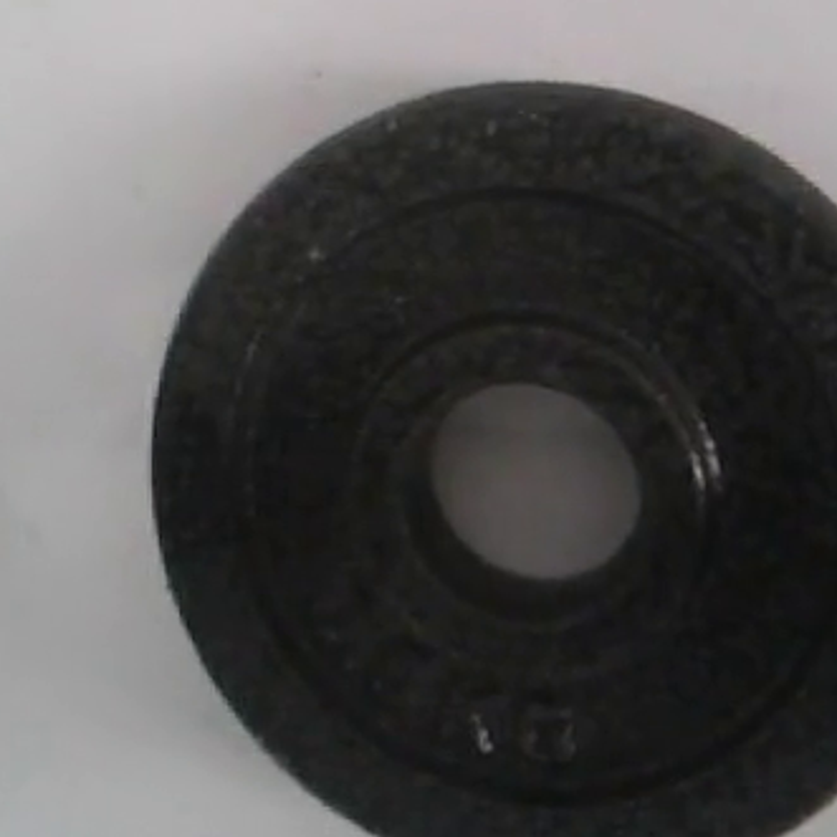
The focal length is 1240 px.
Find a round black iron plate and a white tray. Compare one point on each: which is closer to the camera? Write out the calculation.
Round black iron plate: pixel (620, 724), depth: about 13.5 cm
White tray: pixel (36, 1), depth: about 15.7 cm
Comparison: 13.5 < 15.7
Answer: round black iron plate
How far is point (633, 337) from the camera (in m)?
0.13
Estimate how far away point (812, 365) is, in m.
0.13
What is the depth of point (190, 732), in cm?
16.4
